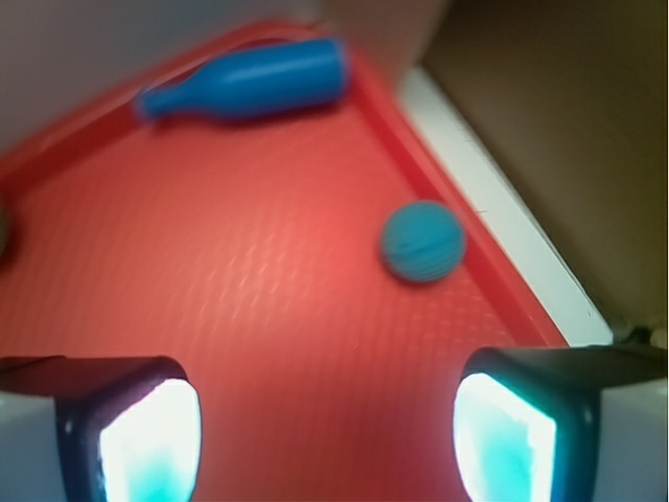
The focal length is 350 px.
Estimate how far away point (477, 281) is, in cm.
19.6
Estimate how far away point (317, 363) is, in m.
0.181
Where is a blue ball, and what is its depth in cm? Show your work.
Pixel: (423, 235)
Edge pixels: (387, 265), (456, 219)
Apparent size = √((456 - 387)² + (265 - 219)²) = 83 px
Actual size ≈ 4.1 cm
Distance = focal length × actual size / apparent size = 350 × 4.1 / 83 = 17.3 cm
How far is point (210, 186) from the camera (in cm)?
19.1
